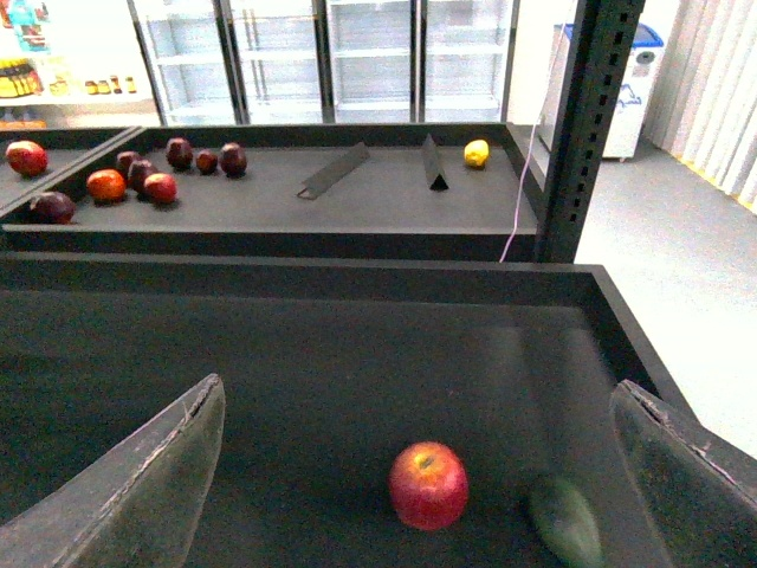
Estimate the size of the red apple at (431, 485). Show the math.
Real span ~ 7.8 cm
Endpoints: (389, 485), (467, 485)
Apparent span = 467 - 389 = 78 px
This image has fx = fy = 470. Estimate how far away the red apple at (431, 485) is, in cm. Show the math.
Distance from the camera = focal length * real span / apparent span = 470 * 7.8 / 78 = 47.0 cm
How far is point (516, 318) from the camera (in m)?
0.771
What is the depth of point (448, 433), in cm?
57.5
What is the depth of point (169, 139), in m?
1.533
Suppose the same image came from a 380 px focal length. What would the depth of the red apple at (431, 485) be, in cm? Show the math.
Distance from the camera = focal length * real span / apparent span = 380 * 7.8 / 78 = 38.0 cm
